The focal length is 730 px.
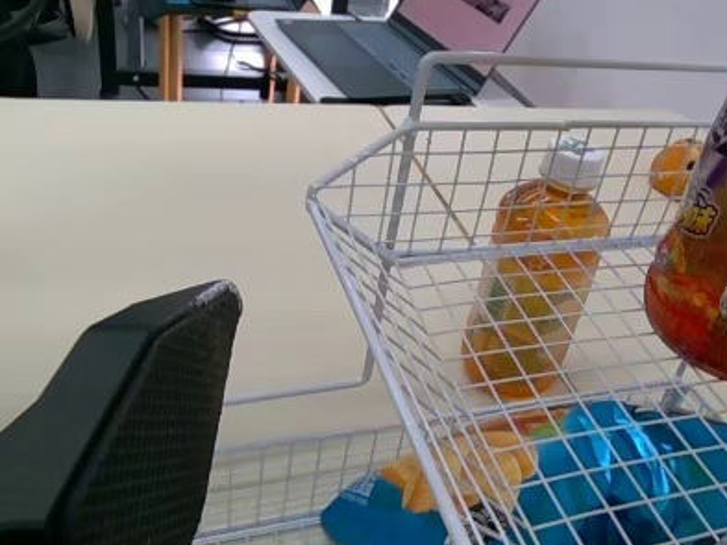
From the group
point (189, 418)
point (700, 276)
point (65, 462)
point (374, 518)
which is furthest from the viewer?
point (374, 518)

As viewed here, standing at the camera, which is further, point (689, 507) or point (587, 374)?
point (587, 374)

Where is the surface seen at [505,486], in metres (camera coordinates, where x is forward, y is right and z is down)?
(0.242, 0.048, 0.072)

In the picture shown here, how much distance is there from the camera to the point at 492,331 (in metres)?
0.40

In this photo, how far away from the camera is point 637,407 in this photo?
282mm

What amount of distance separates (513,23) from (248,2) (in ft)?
2.27

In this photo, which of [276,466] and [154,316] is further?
[276,466]

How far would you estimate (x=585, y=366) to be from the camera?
1.450ft

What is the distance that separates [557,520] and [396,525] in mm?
64

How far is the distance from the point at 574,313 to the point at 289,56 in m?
0.90

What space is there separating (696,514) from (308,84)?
93.0 cm

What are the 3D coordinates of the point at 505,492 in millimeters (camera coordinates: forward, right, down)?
(246, 49, 75)

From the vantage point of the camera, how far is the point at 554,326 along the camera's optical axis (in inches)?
15.28

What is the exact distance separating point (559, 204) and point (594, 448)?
0.450 feet

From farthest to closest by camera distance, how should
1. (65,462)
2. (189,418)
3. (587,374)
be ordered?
(587,374) > (189,418) > (65,462)

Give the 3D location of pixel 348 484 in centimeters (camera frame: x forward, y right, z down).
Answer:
(35.3, -0.6, 10.2)

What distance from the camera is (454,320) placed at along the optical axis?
463 millimetres

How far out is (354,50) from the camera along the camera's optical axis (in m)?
1.23

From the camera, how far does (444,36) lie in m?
1.26

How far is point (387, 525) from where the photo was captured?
28.5cm

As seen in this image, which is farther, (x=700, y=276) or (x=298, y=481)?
(x=298, y=481)

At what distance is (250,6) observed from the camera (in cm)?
158.4

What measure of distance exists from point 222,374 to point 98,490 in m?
0.04
